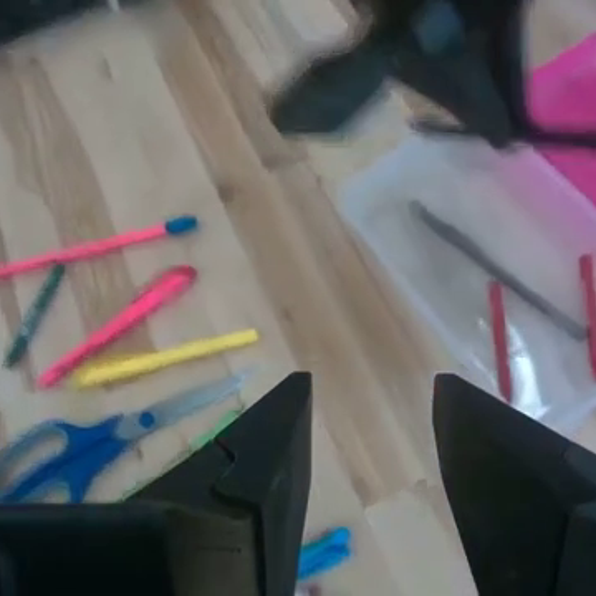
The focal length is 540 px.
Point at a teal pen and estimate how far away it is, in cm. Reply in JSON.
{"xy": [32, 320], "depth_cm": 40.9}
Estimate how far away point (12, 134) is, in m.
0.493
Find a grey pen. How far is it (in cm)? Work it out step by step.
Location: (444, 230)
Edges: (411, 205), (585, 337)
Apparent size = √((585 - 411)² + (337 - 205)²) = 218 px
Physical size ≈ 15.3 cm
Distance = focal length · physical size / apparent size = 540 · 15.3 / 218 = 37.9 cm
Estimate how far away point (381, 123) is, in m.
0.449
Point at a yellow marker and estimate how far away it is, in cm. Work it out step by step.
Location: (116, 370)
Edges: (71, 379), (257, 339)
Apparent size = √((257 - 71)² + (379 - 339)²) = 190 px
Physical size ≈ 13.8 cm
Distance = focal length · physical size / apparent size = 540 · 13.8 / 190 = 39.2 cm
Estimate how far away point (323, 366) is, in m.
0.372
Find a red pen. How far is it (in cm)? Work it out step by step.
Location: (168, 287)
Edges: (38, 384), (192, 269)
Apparent size = √((192 - 38)² + (384 - 269)²) = 192 px
Physical size ≈ 13.7 cm
Distance = focal length · physical size / apparent size = 540 · 13.7 / 192 = 38.5 cm
